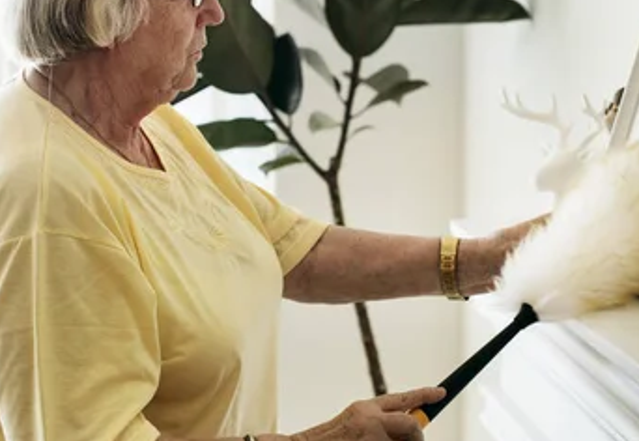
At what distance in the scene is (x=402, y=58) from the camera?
3052mm

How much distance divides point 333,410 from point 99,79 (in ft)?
5.66

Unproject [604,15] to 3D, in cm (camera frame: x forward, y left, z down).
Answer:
(204, -42, -30)

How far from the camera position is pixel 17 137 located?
1450 millimetres

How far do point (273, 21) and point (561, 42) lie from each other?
90 cm

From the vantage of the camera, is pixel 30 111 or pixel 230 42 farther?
pixel 230 42

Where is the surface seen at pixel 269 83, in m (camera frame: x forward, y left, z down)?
(2.58, 0.09, -0.25)

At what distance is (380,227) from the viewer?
310 centimetres

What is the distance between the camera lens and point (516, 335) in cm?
160

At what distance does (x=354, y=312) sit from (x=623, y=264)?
171cm

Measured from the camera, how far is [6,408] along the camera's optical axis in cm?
139

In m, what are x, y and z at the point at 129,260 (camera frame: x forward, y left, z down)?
(1.42, 0.19, 0.04)

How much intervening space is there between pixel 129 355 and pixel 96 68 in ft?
1.13

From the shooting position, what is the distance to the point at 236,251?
1.64m

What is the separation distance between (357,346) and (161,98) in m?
1.63

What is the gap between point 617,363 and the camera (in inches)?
51.6

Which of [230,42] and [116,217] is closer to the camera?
[116,217]

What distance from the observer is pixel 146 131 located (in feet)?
5.64

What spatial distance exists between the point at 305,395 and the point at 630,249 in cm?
178

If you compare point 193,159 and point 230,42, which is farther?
point 230,42

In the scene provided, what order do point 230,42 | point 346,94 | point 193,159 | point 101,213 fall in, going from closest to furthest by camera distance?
point 101,213, point 193,159, point 230,42, point 346,94

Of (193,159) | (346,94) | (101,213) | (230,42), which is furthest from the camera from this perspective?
(346,94)

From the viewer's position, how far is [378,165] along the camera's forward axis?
10.1 feet
